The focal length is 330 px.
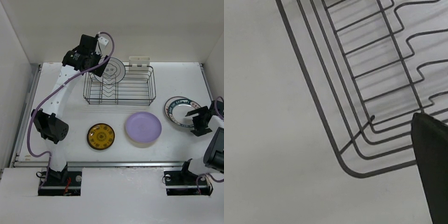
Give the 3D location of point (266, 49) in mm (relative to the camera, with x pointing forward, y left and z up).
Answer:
(447, 96, 85)

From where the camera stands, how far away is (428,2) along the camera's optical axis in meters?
0.381

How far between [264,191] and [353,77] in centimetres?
21.1

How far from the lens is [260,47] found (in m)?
0.448

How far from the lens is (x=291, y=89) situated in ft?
1.465

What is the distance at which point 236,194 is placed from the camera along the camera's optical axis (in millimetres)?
498

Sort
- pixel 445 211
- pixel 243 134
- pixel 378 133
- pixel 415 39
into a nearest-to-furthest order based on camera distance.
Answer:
pixel 445 211 < pixel 415 39 < pixel 378 133 < pixel 243 134

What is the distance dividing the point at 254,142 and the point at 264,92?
74 mm

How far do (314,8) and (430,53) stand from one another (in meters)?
0.156

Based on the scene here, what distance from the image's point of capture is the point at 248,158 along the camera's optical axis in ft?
1.581

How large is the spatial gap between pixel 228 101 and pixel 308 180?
0.160 m

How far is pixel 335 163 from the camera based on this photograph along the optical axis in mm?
447

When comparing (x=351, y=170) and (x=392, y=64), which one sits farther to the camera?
(x=351, y=170)

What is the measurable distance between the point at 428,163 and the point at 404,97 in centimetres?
28.6

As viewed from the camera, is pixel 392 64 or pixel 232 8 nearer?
pixel 392 64

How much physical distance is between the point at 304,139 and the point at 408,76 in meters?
0.162

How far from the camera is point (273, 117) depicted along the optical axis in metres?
0.461

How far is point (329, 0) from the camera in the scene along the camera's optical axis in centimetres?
41.1

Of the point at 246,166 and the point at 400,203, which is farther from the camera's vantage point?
the point at 246,166

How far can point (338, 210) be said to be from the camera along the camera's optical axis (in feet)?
1.502

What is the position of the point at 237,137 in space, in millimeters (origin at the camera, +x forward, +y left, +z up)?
(481, 142, -36)

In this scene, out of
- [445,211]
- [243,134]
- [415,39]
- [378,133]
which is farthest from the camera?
[243,134]

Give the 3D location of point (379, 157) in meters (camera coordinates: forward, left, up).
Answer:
(0.430, -0.055, -0.057)
